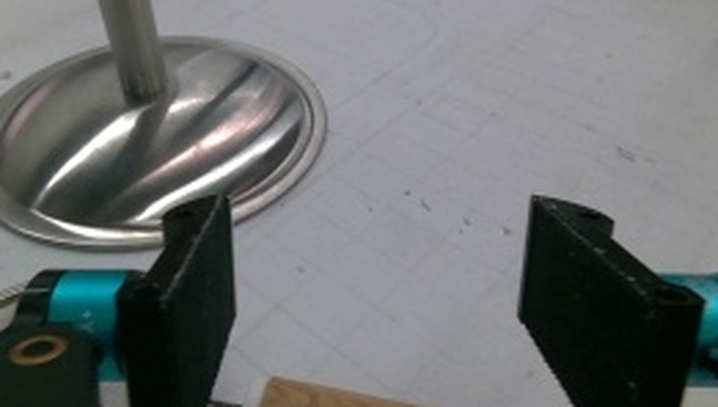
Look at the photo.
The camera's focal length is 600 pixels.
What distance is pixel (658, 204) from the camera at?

~9.1 inches

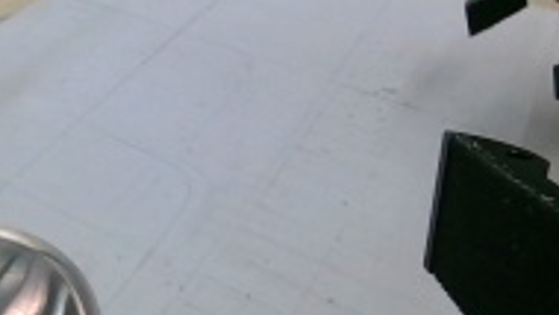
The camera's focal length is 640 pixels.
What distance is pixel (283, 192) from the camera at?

~15.0 inches

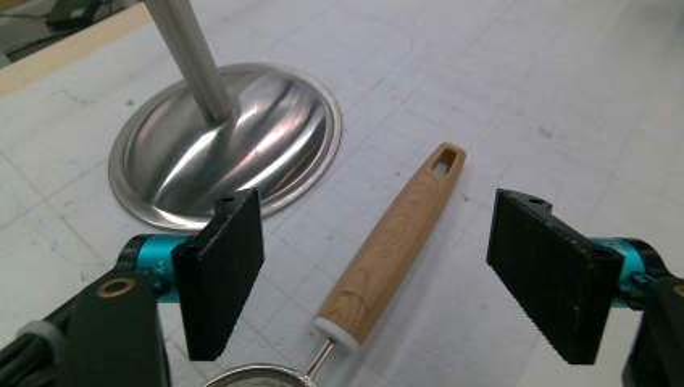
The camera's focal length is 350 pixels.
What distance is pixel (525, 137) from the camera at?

~8.3 inches

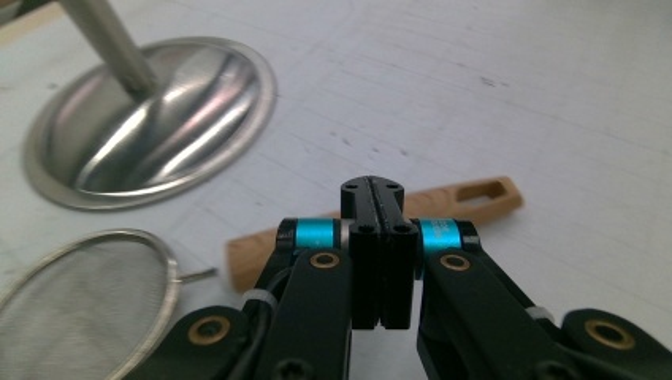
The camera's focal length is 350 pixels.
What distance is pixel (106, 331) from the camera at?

~5.2 inches

